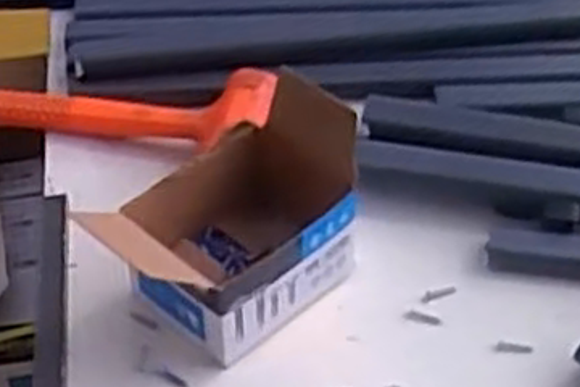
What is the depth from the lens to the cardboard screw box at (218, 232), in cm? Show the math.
Opposite edges: (133, 289), (357, 132)
Actual size across the view ~ 15.4 cm
Apparent size = sqrt((357 - 133)**2 + (289 - 132)**2) = 274 px
Focal length ~ 1120 px
Distance = focal length * actual size / apparent size = 1120 * 15.4 / 274 = 62.9 cm
